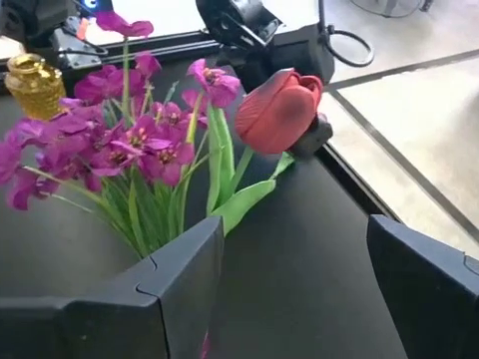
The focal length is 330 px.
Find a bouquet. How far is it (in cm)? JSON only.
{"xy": [120, 153], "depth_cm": 19.5}
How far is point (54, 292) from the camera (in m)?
0.39
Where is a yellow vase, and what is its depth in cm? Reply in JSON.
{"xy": [33, 81], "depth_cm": 48.5}
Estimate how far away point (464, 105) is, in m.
2.29
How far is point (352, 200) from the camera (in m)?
0.54
